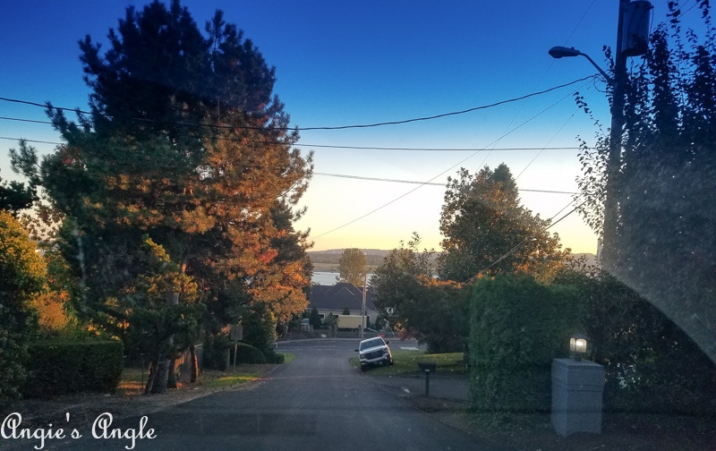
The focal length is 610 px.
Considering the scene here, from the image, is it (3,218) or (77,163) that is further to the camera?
(77,163)

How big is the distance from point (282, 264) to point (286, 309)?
5.16m

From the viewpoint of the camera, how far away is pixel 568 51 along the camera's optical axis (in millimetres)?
10867

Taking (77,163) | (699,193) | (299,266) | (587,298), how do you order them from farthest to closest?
1. (299,266)
2. (77,163)
3. (587,298)
4. (699,193)

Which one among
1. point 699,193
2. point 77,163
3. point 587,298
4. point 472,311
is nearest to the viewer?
point 699,193

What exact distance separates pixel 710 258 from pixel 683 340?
1671mm

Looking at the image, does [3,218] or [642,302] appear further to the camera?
[3,218]

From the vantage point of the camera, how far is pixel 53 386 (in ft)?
48.3

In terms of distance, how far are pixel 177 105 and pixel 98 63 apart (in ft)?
9.14

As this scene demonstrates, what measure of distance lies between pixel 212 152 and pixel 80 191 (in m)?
4.49

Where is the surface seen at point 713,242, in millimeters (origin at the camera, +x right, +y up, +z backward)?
(4426, -206, -7637)

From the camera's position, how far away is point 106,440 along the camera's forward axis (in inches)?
343

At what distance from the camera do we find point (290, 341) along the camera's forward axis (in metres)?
71.4

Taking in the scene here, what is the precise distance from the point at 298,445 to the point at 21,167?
1440 cm

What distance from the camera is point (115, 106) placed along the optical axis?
18922mm

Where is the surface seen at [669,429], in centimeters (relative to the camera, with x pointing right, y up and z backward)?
(454, -296, -893)

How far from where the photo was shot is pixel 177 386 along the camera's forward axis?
22016mm

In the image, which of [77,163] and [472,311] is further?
[77,163]

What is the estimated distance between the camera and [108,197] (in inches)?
725

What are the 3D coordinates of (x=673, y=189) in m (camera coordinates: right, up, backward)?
(4.16, 0.48, -8.09)

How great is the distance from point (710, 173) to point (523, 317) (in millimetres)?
3750

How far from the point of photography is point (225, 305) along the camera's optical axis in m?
25.3

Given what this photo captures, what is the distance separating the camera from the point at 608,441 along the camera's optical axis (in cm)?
867
